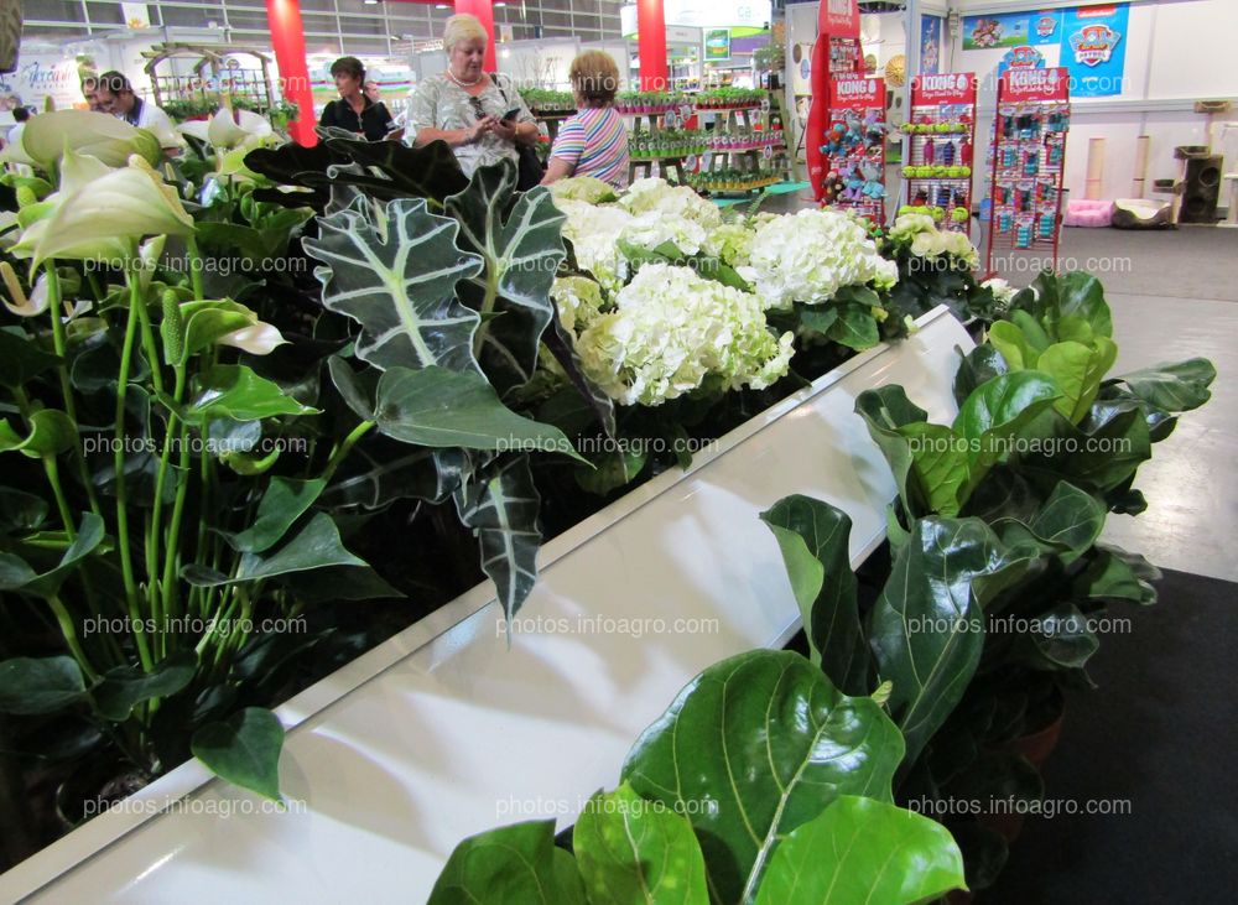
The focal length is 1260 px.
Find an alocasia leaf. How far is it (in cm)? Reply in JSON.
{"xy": [509, 270], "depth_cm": 143.0}
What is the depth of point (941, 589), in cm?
148.6
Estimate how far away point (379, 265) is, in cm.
135.8
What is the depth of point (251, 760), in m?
1.17
